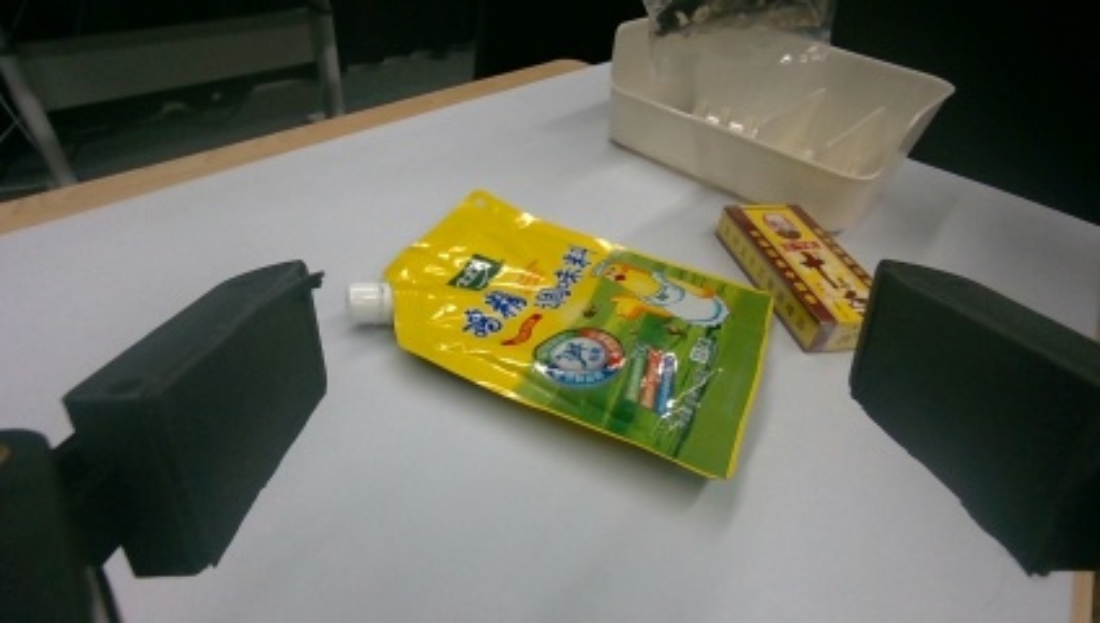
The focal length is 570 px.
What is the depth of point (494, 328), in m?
0.28
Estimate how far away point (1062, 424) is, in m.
0.06
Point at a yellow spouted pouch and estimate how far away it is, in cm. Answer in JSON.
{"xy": [572, 333], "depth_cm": 27.8}
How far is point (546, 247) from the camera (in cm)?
34.3
